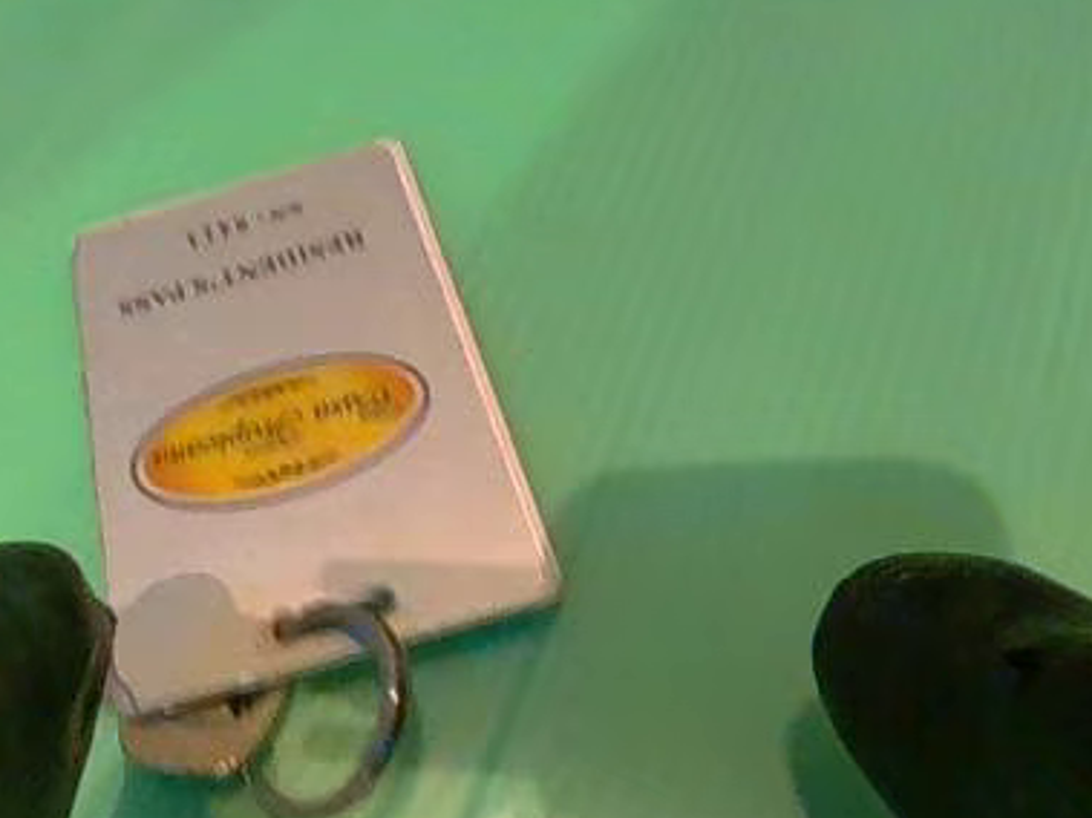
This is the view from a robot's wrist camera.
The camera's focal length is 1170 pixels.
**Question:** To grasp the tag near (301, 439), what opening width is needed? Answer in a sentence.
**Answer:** A gripper closing on the tag near (301, 439) needs an opening of about 4.6 cm.

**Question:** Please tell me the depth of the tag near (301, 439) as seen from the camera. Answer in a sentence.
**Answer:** The image puts the tag near (301, 439) at a depth of 13.3 cm.

